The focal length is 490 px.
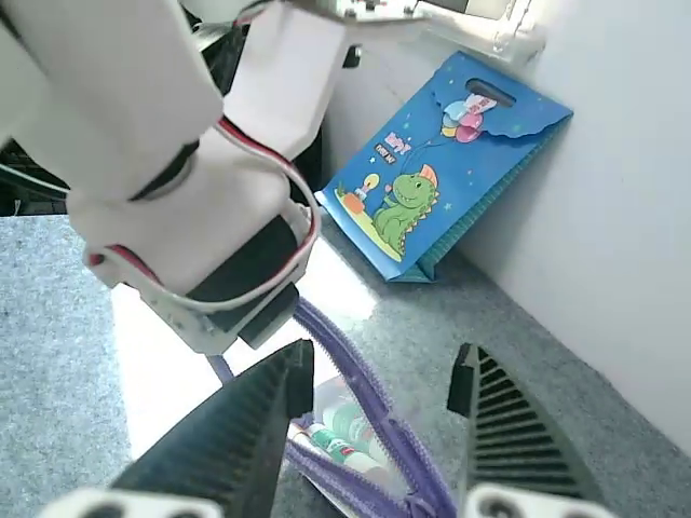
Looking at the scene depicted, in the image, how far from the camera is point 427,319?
513mm

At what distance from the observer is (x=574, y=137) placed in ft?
1.577

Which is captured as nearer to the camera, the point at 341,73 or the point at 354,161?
the point at 354,161

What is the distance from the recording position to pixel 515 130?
1.603 feet

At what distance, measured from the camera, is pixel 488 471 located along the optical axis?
0.269ft

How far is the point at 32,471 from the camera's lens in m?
0.301

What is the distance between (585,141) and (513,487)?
0.464 metres

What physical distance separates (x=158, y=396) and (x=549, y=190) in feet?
1.375

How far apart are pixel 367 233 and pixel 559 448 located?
483 mm

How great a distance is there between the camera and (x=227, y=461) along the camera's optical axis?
0.280ft

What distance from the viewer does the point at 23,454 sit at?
0.308 metres

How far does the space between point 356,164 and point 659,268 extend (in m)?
0.340

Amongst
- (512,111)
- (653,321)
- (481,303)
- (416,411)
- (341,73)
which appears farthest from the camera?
(341,73)

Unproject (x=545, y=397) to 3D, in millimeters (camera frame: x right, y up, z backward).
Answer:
(178, -129, -458)

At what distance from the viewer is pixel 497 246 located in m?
0.587

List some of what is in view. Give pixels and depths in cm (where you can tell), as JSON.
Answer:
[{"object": "pouch", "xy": [356, 433]}, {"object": "blue gift bag", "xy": [443, 162], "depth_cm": 53.1}]

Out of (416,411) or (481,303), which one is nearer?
(416,411)

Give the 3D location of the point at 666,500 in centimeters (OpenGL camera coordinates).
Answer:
(25.1, -19.4, -39.1)
